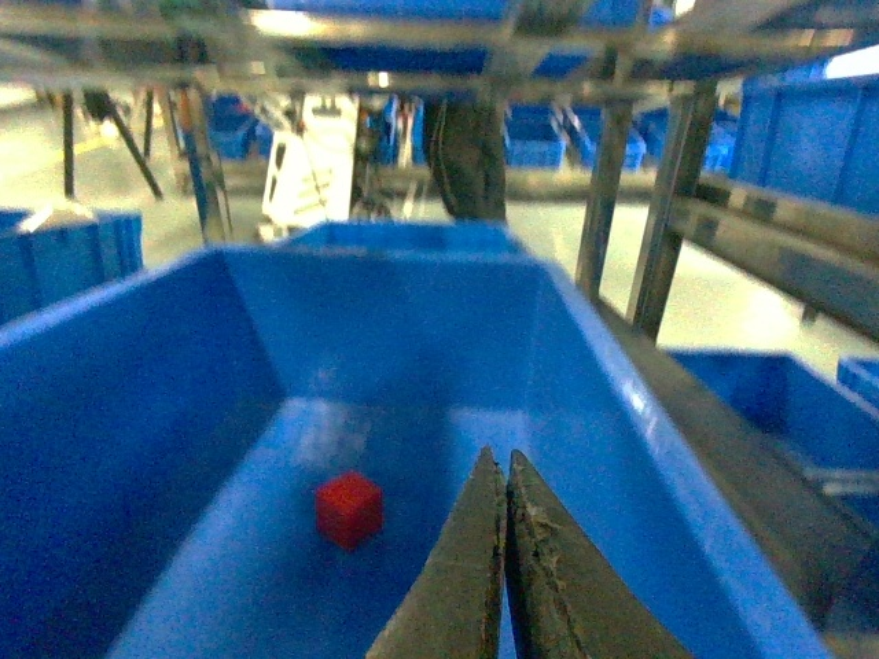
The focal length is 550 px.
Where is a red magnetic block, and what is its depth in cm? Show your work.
Pixel: (349, 500)
Edges: (349, 472), (349, 549)
Span in the image = 549 − 472 = 77 px
True span ≈ 5.4 cm
Distance from the camera = focal length × true span / span in the image = 550 × 5.4 / 77 = 38.6 cm
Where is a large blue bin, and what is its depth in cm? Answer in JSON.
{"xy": [47, 267], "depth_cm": 75.0}
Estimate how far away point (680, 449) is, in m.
0.22
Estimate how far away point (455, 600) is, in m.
0.07
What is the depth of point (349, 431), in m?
0.55
